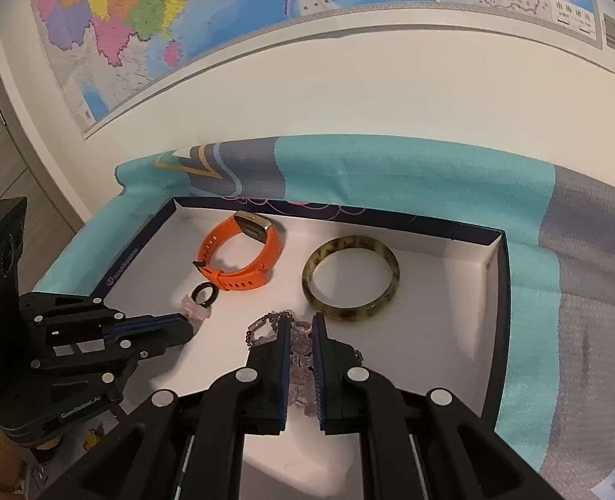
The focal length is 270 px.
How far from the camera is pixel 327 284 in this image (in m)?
0.173

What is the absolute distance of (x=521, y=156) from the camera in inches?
5.93

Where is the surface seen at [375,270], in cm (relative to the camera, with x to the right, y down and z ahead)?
(4.4, 1.3, 17.0)

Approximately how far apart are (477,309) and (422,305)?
3.4cm

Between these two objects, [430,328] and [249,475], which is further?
[430,328]

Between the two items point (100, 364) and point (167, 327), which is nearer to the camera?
point (100, 364)

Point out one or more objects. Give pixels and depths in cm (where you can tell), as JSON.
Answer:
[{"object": "box", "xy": [486, 304], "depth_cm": 13.1}, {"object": "bracelet", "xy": [299, 349]}, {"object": "watch", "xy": [243, 261]}]

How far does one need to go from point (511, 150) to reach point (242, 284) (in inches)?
8.98

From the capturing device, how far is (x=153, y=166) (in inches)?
14.55

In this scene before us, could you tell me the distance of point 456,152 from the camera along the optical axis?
0.176 m

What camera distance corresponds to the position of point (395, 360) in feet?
0.423

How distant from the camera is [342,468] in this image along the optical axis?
97 millimetres

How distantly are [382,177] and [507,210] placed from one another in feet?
0.361

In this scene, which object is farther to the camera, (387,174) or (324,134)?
(324,134)

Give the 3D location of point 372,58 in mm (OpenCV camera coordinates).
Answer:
(50, -146, 164)

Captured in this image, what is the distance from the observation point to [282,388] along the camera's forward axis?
0.245ft

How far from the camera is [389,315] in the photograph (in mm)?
147

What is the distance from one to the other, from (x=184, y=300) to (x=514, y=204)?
26.4cm
